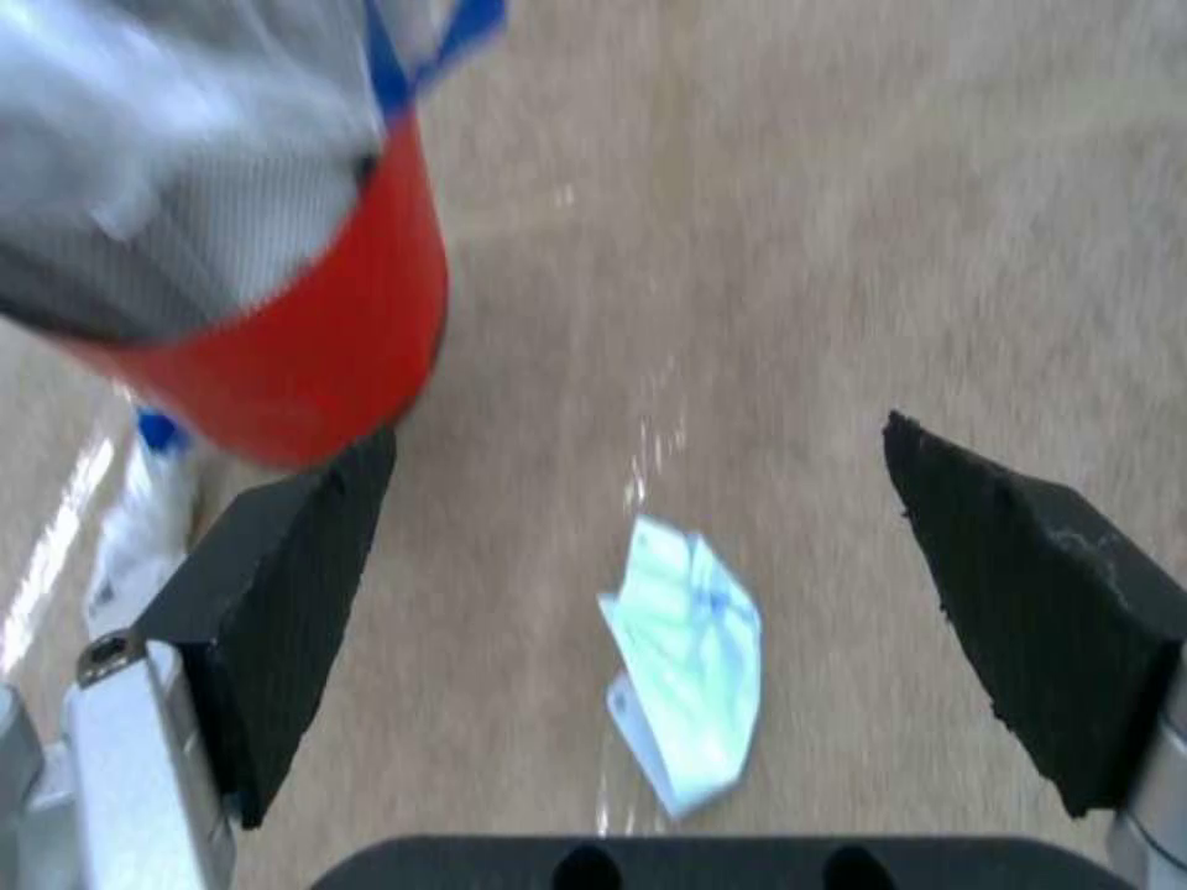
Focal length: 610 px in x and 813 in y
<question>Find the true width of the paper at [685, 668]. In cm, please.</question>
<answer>7.5</answer>
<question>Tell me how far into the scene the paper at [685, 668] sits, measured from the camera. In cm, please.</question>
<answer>32.5</answer>
